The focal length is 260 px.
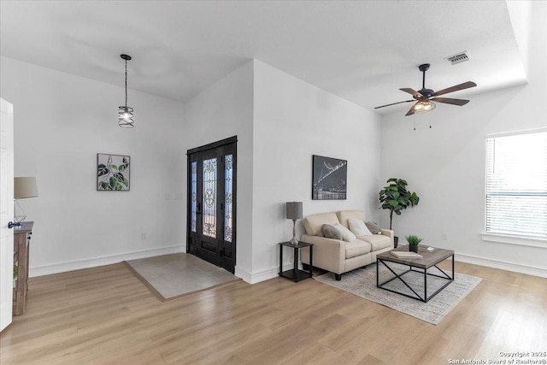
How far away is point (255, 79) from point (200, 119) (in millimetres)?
1777

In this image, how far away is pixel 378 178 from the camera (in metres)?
6.41

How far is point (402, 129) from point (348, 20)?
3885 mm

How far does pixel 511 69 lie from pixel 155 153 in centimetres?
631

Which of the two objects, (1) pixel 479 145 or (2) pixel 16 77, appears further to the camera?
(1) pixel 479 145

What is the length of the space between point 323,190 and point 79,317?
3.90 metres

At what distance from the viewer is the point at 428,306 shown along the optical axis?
302 centimetres

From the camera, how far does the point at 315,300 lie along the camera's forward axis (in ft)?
10.5

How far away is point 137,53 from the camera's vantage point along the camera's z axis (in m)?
3.64

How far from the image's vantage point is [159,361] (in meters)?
2.06

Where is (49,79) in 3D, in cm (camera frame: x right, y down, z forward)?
(-357, -163, 412)

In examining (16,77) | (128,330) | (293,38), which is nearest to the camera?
(128,330)

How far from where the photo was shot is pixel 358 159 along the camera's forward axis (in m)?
5.82

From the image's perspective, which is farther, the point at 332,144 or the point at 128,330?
the point at 332,144

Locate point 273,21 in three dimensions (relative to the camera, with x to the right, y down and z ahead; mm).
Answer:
(5, -1826, 2945)

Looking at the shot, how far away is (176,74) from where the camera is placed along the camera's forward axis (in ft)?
14.3

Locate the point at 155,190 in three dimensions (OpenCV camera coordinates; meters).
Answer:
(-2.39, 0.16, 5.27)

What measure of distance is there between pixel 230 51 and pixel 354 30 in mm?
1643

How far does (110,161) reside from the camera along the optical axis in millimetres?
4711

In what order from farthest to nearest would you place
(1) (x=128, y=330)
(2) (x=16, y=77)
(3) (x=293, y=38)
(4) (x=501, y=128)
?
(4) (x=501, y=128) > (2) (x=16, y=77) > (3) (x=293, y=38) > (1) (x=128, y=330)

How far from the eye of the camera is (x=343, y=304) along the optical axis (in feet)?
10.1

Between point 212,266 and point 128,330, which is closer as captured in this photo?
point 128,330

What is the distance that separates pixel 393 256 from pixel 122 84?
5301mm
